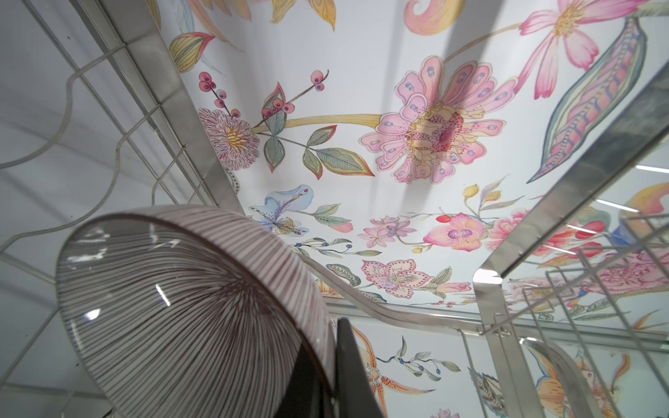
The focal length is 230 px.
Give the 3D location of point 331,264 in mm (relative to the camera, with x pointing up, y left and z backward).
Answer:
(-138, -12, -522)

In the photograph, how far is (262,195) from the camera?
38.1 centimetres

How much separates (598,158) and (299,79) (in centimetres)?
23.8

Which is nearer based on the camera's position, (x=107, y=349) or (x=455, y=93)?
(x=107, y=349)

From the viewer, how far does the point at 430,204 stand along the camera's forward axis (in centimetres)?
35.1

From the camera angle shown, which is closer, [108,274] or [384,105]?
[108,274]

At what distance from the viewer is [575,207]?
17.4 cm

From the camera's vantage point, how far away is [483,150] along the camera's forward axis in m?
0.275

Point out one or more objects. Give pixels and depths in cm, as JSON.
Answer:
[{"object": "ribbed bowl", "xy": [188, 307], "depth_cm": 11.9}]

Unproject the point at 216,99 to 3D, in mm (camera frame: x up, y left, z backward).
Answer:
(103, 122, -261)

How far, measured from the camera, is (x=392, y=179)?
1.068 ft

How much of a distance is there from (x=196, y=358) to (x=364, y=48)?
24.8 centimetres

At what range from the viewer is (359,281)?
557mm

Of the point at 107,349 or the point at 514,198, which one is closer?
the point at 107,349

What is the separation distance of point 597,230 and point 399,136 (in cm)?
33.4

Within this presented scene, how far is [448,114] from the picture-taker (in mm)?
250

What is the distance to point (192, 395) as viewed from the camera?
114 millimetres
